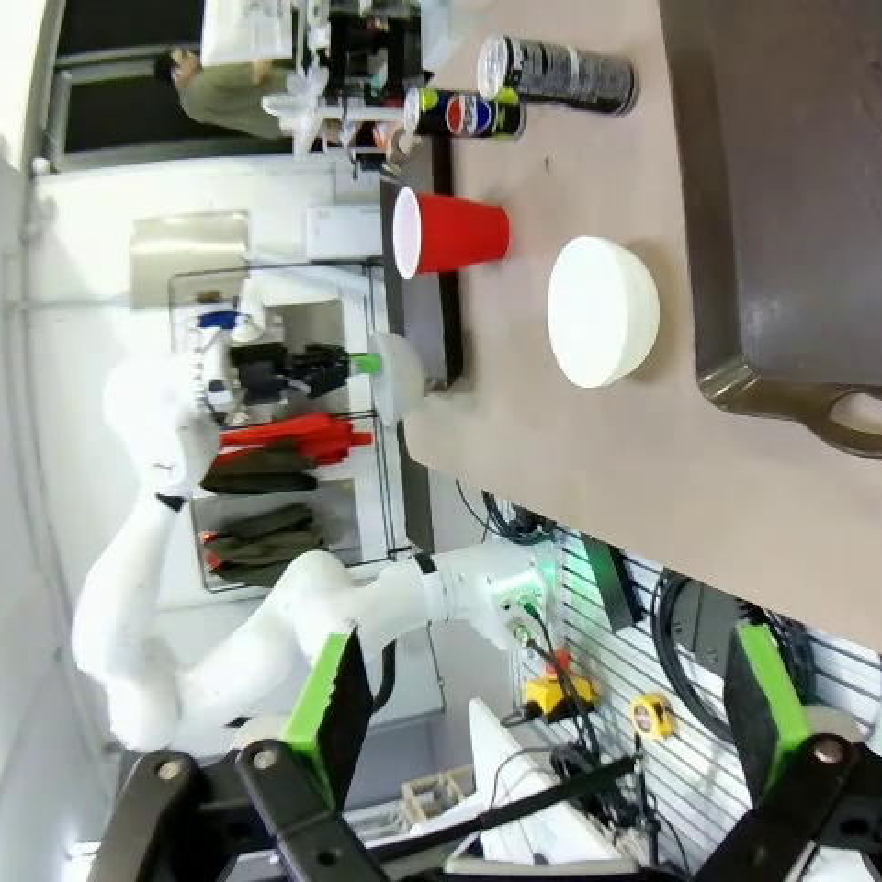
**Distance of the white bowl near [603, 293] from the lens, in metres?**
Its depth is about 0.463 m.

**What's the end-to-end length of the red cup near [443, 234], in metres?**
About 0.125 m, I think.

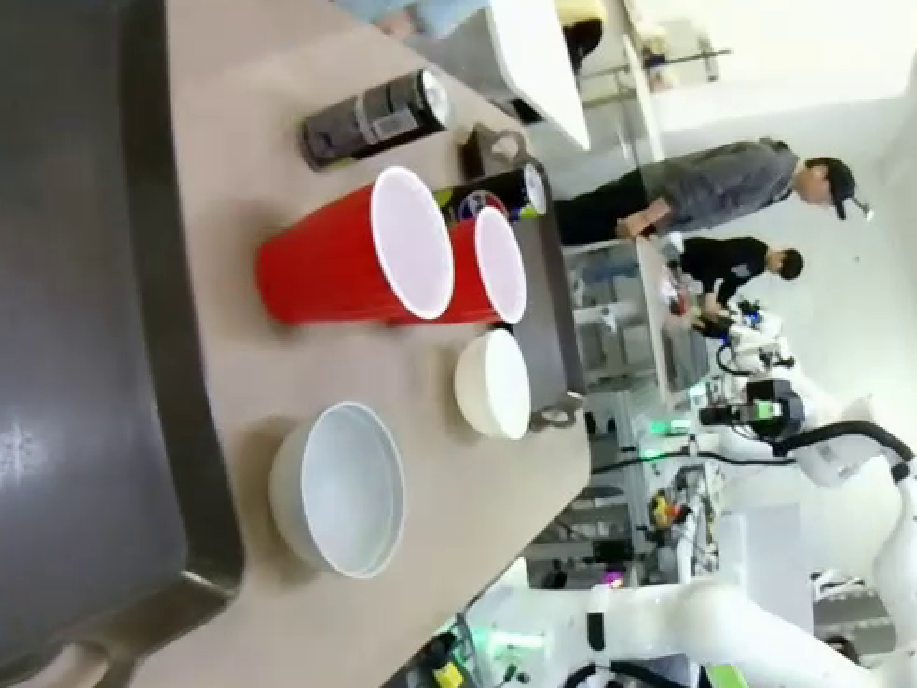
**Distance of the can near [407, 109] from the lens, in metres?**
Its depth is about 0.434 m.

